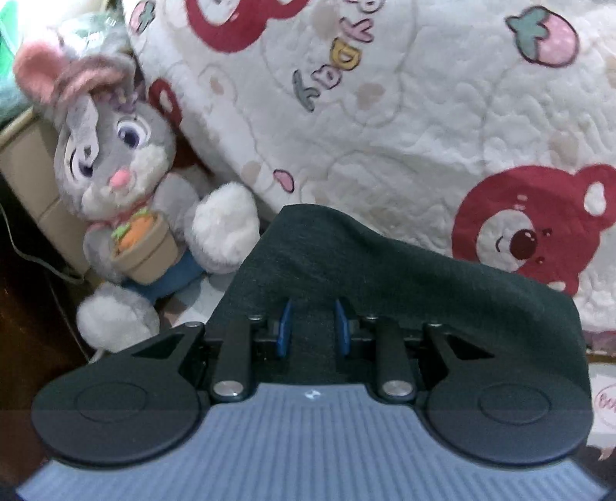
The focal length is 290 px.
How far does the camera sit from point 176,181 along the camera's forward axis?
1.237 feet

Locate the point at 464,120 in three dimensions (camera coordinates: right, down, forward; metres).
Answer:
(0.137, -0.107, 0.214)

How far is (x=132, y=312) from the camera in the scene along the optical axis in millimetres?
314

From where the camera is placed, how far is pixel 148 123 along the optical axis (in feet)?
1.12

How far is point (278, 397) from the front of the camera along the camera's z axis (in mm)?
61

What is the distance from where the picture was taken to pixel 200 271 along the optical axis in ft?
1.37

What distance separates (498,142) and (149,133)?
42.4 cm

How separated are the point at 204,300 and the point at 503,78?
0.46 m

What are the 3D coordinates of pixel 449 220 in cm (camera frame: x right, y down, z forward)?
(15.5, -2.2, 29.6)

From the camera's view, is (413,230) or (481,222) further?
(413,230)

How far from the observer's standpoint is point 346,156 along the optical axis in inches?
11.97

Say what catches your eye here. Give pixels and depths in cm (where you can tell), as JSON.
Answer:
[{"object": "grey plush rabbit", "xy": [116, 166], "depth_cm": 28.7}, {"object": "white quilt", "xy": [424, 116], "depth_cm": 23.2}, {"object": "dark grey-green garment", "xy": [385, 262]}]

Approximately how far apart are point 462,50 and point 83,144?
402 millimetres

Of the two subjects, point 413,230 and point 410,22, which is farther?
point 413,230

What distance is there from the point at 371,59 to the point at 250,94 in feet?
0.49

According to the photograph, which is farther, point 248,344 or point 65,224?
point 65,224

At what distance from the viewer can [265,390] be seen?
0.06 m

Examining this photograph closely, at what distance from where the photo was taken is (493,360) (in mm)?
65
